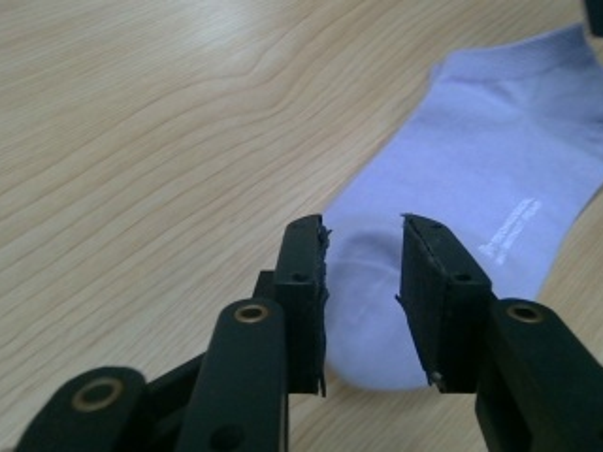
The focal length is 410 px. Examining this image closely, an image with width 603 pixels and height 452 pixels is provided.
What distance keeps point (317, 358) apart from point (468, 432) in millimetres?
87

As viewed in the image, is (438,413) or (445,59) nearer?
(438,413)

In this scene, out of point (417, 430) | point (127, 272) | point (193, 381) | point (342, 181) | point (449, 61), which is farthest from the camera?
point (449, 61)

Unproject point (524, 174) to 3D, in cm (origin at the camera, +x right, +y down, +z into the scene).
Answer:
(9.9, -2.3, 17.6)

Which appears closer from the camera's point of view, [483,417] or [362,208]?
[483,417]

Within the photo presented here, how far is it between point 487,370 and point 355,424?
75 mm

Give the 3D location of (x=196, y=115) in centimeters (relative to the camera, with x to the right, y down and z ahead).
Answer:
(-4.7, -5.0, 18.8)

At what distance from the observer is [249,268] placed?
0.511 feet

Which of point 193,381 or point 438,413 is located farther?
point 438,413

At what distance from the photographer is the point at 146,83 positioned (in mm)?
196

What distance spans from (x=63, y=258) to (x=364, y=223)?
0.11 m

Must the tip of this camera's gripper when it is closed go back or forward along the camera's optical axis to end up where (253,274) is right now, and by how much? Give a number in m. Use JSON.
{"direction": "forward", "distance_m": 0.042}

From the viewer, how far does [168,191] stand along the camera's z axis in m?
0.17

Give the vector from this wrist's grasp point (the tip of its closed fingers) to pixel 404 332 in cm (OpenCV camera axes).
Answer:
(1.8, 2.7, 1.7)

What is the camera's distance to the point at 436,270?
0.255 feet

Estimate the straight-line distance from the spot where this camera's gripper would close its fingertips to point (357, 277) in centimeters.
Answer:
3.0

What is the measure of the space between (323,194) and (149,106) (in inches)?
3.57

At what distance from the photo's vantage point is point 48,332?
0.470 feet

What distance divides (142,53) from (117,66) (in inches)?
0.54

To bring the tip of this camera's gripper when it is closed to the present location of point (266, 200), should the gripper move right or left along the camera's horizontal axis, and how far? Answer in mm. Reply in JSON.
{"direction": "left", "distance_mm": 29}

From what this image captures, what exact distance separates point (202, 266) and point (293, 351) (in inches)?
3.42

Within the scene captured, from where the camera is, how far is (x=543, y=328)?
6.5cm

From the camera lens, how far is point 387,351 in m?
0.13

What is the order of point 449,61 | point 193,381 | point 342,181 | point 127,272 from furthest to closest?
point 449,61, point 342,181, point 127,272, point 193,381

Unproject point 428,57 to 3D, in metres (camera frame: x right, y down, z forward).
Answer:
(0.067, -0.089, 0.212)

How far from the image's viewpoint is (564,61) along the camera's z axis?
0.20 meters

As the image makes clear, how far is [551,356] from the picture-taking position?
5.8 centimetres
